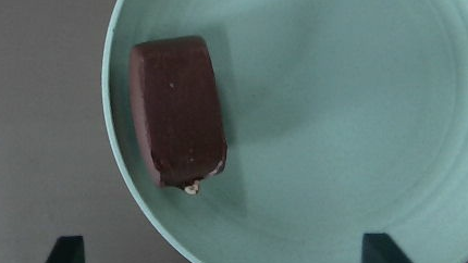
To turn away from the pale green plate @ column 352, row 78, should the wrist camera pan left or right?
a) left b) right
a) left
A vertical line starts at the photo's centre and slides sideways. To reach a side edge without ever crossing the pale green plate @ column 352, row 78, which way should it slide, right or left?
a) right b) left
b) left
